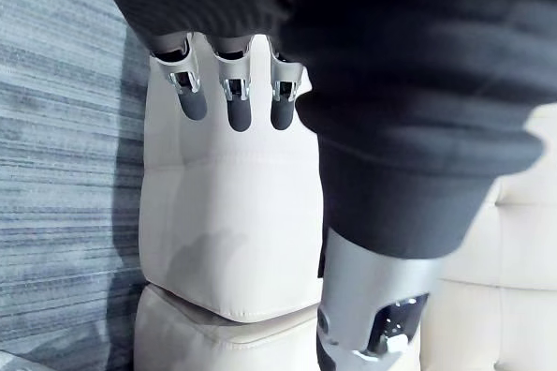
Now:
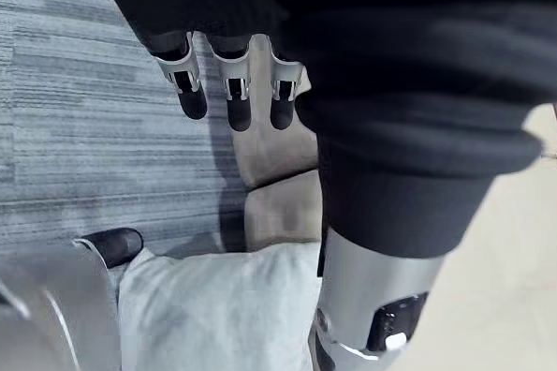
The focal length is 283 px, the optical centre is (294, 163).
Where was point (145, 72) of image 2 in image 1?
[36, 128]
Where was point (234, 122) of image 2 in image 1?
on the gripper
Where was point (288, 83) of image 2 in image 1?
on the gripper
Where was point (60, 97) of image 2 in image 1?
out of view
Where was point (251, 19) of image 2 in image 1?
on the gripper
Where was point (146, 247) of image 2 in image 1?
[8, 346]
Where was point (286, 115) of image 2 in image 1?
on the gripper
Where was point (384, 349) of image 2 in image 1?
on the gripper
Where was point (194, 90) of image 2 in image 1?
on the gripper
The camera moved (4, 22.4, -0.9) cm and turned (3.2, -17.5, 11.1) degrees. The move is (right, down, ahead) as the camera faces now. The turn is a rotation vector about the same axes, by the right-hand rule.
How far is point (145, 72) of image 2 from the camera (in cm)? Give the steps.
Same point in image 1: (36, 128)
Lens distortion: small
Without the rotation = (36, 128) rotated by (-3.2, 17.5, -11.1) degrees = (163, 182)
Disparity in y = 182 − 72 = 110 px
Pixels from centre = 182 − 163 = 19 px
Depth = (focal length × move down − pixels from centre × move ahead) ÷ disparity = (283 × 22.4 − 19 × (-0.9)) ÷ 110 = (6339.2 − (-17.1)) ÷ 110 = 6356.3 ÷ 110 = 57.8 cm
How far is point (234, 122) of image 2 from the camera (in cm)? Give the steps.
Same point in image 1: it moves with the camera, so can't triangulate
Depth ≈ 20.0 cm
